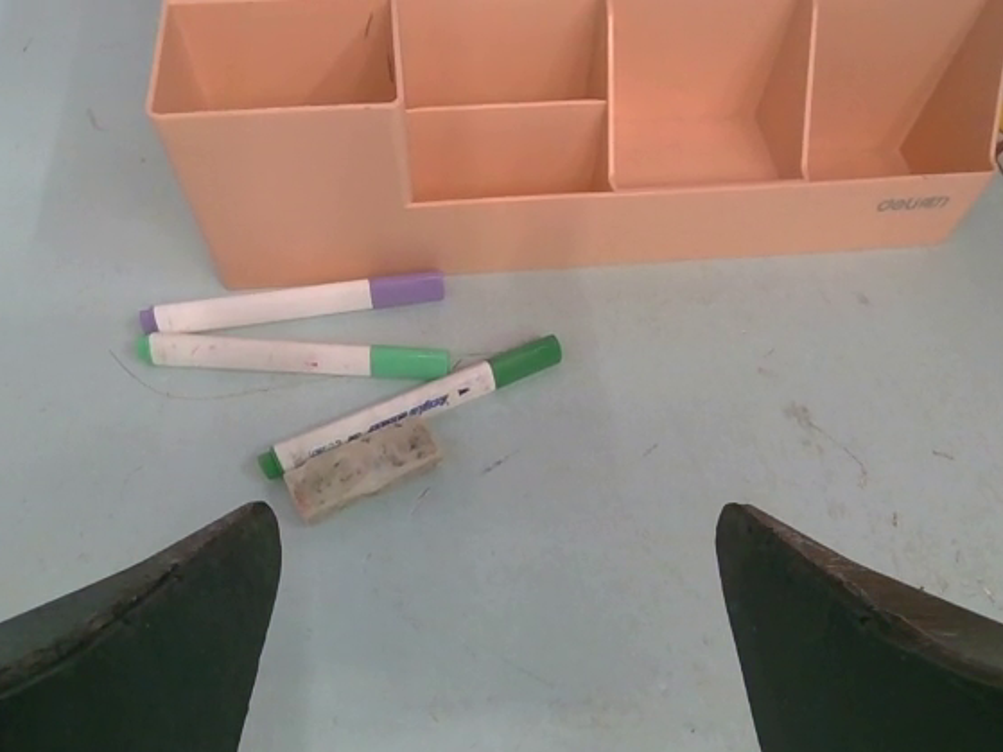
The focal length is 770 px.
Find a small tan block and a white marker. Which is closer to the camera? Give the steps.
Small tan block: pixel (393, 453), depth ~ 27.8 cm
White marker: pixel (293, 304), depth ~ 31.1 cm
Compare the depths: 27.8 < 31.1
Closer to the camera: small tan block
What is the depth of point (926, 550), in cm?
27.9
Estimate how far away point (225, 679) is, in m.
0.123
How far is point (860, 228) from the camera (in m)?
0.333
